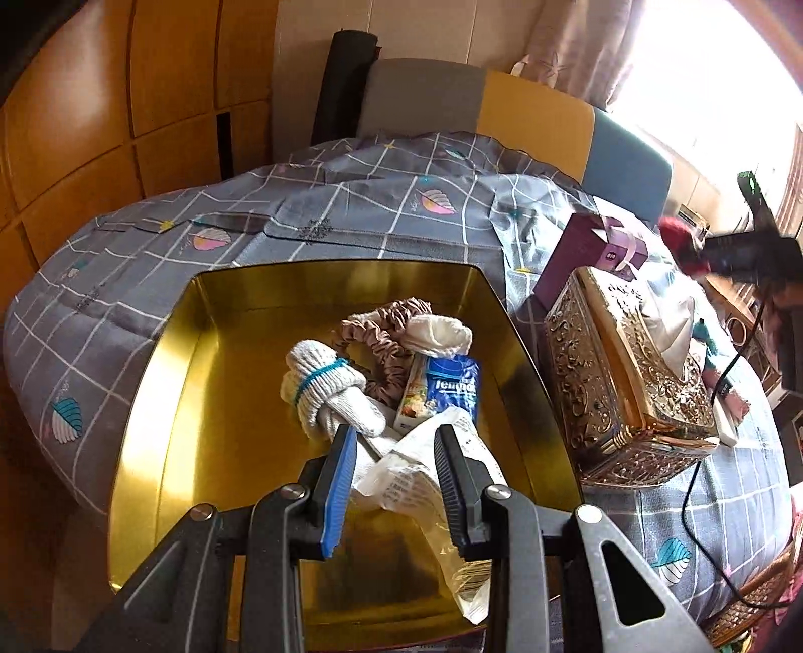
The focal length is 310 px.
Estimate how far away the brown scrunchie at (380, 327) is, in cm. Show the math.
True size ≈ 5.9 cm
Edge pixels: (339, 330), (411, 355)
Size in the image = sqrt((411 - 339)^2 + (355 - 330)^2) = 76 px
Depth = focal length * true size / size in the image = 310 * 5.9 / 76 = 24.1 cm
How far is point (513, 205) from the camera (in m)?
0.534
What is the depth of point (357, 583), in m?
0.150
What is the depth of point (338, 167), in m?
0.535
